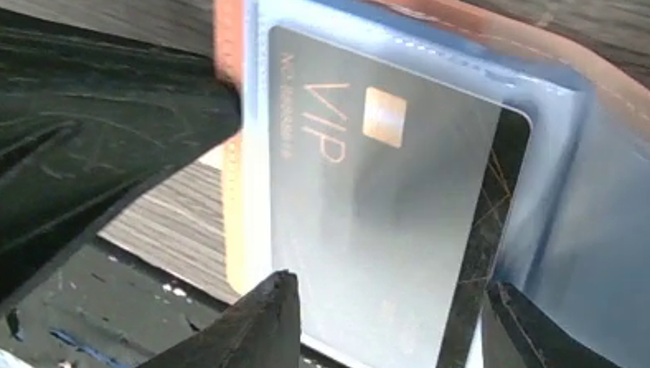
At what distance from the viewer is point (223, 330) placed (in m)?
0.11

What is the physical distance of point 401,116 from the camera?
5.42 inches

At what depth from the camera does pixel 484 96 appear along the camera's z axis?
12.6 centimetres

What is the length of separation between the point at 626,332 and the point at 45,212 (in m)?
0.12

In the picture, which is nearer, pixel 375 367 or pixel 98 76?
pixel 98 76

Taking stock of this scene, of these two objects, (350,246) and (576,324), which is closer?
(576,324)

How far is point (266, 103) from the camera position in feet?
0.51

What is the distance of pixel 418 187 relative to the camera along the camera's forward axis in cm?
14.5

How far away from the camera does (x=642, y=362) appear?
0.452 feet

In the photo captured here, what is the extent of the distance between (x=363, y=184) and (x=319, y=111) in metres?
0.02

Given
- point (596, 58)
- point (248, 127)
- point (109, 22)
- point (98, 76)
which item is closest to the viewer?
point (596, 58)

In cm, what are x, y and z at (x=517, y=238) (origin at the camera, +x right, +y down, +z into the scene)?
(3.8, 1.1, 13.8)

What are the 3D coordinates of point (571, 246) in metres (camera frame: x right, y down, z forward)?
(0.049, 0.012, 0.136)

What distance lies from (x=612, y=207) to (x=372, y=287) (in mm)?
62

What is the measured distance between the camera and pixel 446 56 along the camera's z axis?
12.7 cm

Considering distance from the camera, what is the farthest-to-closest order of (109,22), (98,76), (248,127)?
(109,22) > (248,127) > (98,76)

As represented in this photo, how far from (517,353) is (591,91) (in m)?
0.05

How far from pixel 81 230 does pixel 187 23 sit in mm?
52

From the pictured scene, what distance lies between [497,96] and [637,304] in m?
0.05

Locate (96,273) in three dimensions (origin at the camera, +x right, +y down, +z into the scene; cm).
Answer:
(-8.0, 3.2, 26.0)

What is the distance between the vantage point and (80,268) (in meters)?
0.27

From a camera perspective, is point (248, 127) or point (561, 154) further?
point (248, 127)

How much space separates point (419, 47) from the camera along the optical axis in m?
0.13
